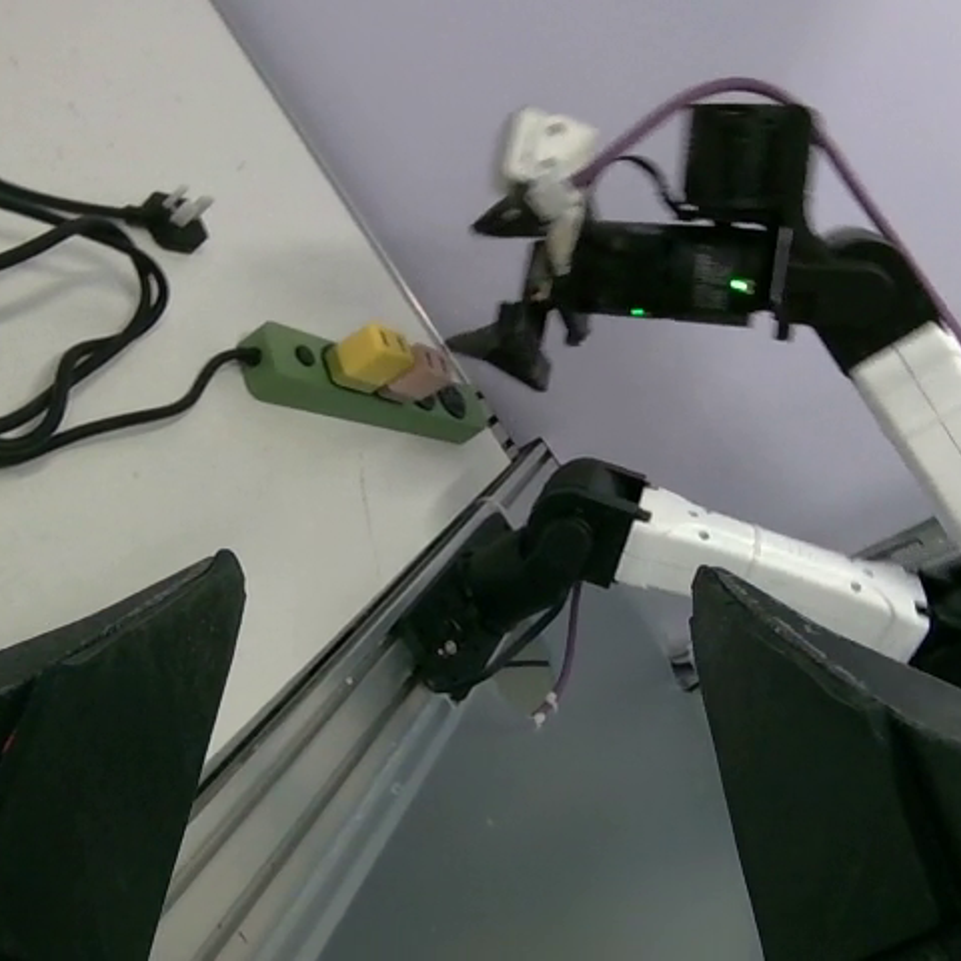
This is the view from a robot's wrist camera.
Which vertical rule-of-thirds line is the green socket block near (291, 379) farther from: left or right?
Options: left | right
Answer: right
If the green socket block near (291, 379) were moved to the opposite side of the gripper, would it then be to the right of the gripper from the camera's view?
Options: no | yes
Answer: yes
